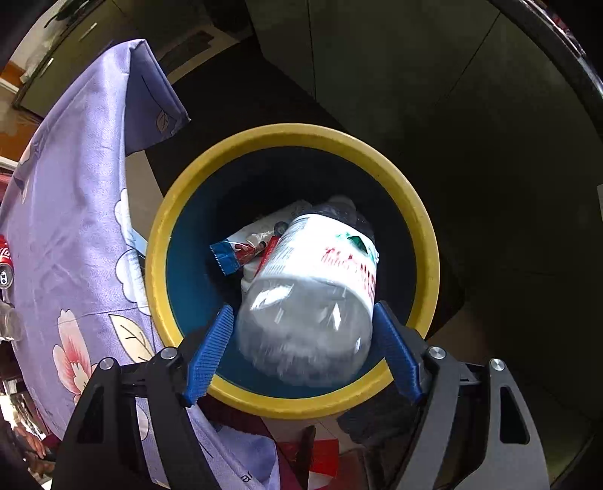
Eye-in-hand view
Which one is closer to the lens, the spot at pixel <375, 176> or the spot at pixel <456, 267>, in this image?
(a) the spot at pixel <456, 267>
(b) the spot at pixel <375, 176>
b
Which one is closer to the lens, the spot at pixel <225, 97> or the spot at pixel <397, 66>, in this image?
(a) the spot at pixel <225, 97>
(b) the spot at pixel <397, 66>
b
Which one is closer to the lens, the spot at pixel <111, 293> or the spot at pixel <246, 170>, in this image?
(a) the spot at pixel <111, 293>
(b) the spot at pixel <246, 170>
a
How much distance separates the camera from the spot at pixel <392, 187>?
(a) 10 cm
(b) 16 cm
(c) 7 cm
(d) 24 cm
b
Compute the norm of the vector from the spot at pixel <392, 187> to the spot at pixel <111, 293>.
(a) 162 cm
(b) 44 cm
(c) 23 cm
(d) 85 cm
c
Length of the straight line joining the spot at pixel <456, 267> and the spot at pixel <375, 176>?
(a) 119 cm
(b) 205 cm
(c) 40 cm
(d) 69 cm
d
